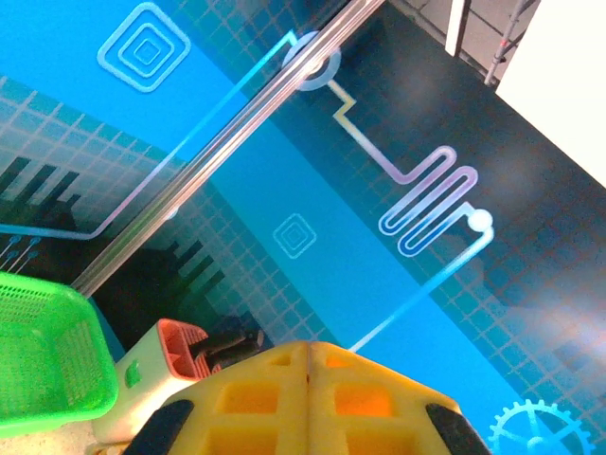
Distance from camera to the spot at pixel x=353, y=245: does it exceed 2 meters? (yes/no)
No.

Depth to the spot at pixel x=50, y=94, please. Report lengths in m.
Somewhere near 0.497 meters.

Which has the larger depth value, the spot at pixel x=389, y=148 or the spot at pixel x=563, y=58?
Probably the spot at pixel x=563, y=58.

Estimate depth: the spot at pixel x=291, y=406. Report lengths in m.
I'd say 0.063 meters.

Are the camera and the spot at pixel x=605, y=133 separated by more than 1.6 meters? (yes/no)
Yes.

